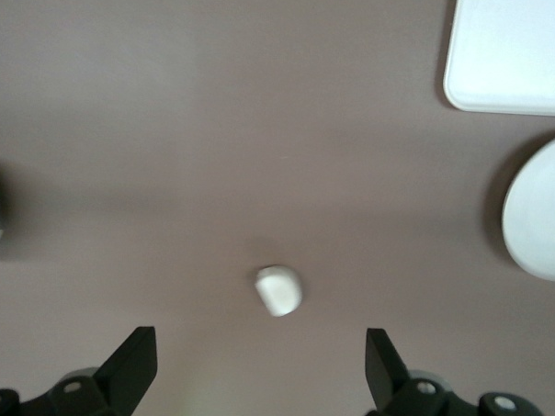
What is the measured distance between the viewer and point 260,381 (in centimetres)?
55.8

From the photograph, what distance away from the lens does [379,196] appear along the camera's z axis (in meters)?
0.468

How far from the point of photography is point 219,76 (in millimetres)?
427

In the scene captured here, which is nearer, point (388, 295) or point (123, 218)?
point (123, 218)

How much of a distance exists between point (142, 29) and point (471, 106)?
40.1 centimetres

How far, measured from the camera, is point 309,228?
1.584ft

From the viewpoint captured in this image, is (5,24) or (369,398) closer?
(5,24)

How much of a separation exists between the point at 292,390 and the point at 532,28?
0.590 m

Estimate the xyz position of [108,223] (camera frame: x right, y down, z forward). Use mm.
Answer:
(-228, 21, 482)

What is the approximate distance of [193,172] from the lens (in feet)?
1.513

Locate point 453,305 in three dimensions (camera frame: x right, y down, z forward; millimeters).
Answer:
(260, 144, 516)

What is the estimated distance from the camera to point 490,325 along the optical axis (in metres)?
0.526

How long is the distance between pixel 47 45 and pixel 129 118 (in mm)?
119

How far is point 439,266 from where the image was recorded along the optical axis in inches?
19.61

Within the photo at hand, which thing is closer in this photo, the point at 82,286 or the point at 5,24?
the point at 5,24

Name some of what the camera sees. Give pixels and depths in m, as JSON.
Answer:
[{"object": "bun", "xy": [278, 290], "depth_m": 0.473}]

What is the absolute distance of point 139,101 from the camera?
436mm

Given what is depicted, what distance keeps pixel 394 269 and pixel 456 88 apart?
0.248 m
